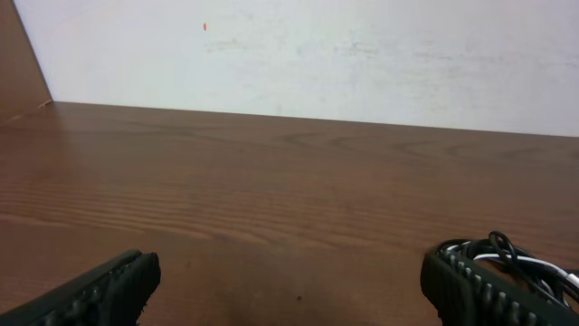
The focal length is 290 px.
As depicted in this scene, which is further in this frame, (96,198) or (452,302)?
(96,198)

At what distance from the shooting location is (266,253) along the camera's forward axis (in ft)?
1.022

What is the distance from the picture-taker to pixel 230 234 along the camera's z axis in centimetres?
33.3

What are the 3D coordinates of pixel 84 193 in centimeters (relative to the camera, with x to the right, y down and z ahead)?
(-27.7, 4.0, 39.0)

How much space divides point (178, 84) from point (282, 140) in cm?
26.3

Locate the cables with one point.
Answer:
(507, 254)

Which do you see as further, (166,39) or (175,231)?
(166,39)

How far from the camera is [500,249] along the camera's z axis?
29.4 centimetres

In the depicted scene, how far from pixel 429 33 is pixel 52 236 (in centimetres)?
63.1

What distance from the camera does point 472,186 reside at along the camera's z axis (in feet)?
1.419

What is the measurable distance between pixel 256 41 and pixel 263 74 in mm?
63

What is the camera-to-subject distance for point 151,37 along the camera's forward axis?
56.8 cm

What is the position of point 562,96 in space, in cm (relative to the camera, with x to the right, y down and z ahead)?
(52.4, -13.0, 56.3)

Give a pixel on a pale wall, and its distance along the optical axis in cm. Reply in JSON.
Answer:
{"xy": [317, 54], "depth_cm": 55.3}

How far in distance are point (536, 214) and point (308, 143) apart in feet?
1.127

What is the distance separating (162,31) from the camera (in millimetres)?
560

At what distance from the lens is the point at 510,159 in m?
0.508

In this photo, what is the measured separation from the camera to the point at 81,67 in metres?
0.616
